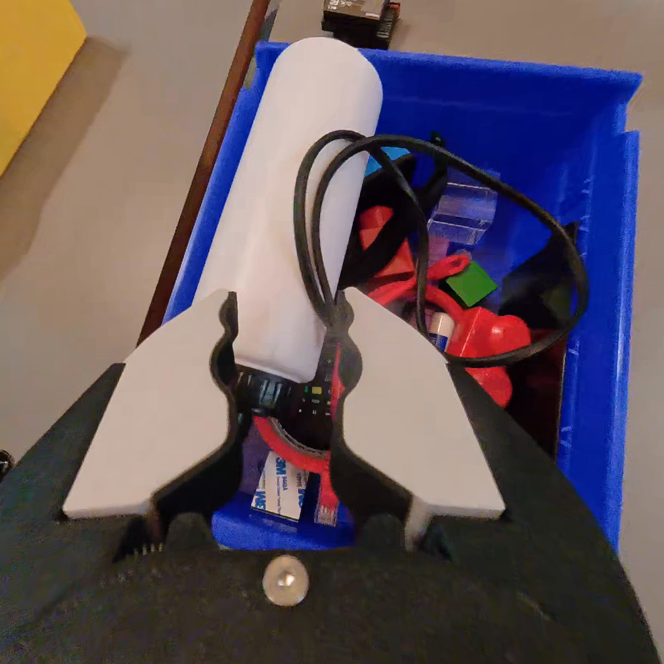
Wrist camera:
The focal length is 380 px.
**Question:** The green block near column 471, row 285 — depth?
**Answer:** 268 millimetres

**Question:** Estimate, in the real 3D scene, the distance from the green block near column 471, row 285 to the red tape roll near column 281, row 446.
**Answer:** 165 millimetres

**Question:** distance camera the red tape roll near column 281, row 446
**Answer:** 226 millimetres

